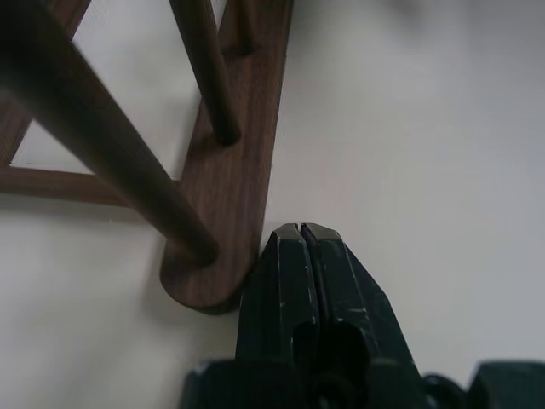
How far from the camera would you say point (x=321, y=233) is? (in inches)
Looks like 3.6 inches.

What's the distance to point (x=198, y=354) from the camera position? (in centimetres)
The camera is 9.4 centimetres from point (x=198, y=354).

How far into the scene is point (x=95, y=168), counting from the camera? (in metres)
Close to 0.048 metres.

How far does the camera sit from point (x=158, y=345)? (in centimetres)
Approximately 9.5 centimetres.

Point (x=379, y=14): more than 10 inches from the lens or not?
Nope

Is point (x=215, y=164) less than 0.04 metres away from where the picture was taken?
Nope

